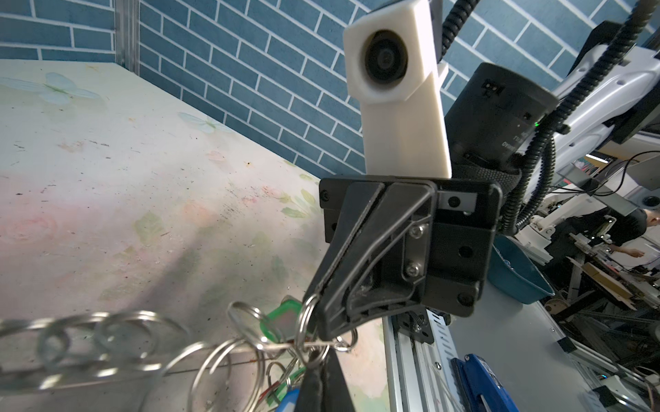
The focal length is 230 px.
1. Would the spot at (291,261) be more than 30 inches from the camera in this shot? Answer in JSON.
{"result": false}
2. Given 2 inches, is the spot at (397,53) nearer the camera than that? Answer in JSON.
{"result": false}
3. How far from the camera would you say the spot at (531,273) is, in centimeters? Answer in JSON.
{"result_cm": 68.3}
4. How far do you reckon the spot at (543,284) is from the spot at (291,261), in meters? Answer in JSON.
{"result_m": 0.717}
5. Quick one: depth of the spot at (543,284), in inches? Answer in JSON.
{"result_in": 24.7}
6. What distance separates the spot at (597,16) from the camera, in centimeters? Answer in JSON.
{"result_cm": 43.7}
